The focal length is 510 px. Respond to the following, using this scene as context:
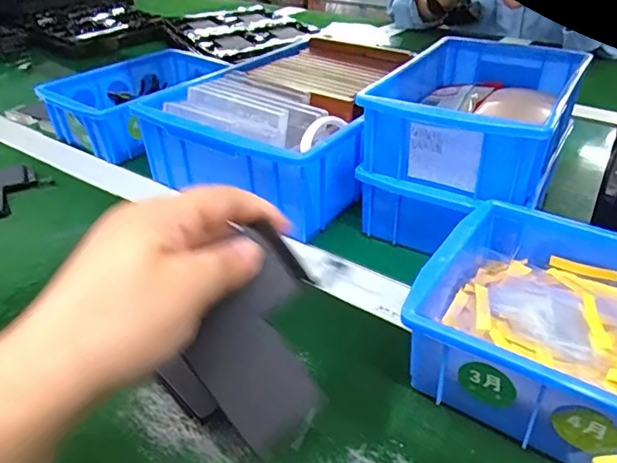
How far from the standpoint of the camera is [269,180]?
41.0cm

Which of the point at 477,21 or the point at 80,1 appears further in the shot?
the point at 80,1

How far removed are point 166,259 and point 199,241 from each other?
3.0cm

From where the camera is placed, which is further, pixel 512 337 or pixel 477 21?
pixel 477 21

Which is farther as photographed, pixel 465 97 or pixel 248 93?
pixel 248 93

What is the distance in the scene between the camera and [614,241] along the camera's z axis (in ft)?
0.994

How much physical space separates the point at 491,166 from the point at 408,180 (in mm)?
62

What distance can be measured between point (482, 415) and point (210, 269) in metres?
0.170

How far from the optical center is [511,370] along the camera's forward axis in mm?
241

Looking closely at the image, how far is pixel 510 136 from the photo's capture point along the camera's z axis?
323 millimetres

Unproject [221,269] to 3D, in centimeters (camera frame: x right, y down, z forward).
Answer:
(-3.6, 1.6, 20.9)

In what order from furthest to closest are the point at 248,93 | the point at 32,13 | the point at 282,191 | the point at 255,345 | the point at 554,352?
the point at 32,13 → the point at 248,93 → the point at 282,191 → the point at 554,352 → the point at 255,345

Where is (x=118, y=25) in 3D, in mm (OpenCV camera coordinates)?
(-374, -407, 1002)

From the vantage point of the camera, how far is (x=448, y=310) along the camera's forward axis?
30.7 cm

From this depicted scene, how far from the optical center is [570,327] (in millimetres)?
279

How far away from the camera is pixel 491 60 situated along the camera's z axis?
1.587 feet

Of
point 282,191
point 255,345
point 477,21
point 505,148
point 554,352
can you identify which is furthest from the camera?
point 477,21

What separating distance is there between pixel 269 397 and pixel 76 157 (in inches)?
30.65

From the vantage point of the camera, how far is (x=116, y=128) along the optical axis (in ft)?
1.754

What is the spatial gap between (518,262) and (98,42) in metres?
0.950

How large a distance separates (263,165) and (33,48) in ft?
2.849

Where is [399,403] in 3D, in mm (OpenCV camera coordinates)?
(52, 98, 289)

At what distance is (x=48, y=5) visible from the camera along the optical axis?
3.730ft
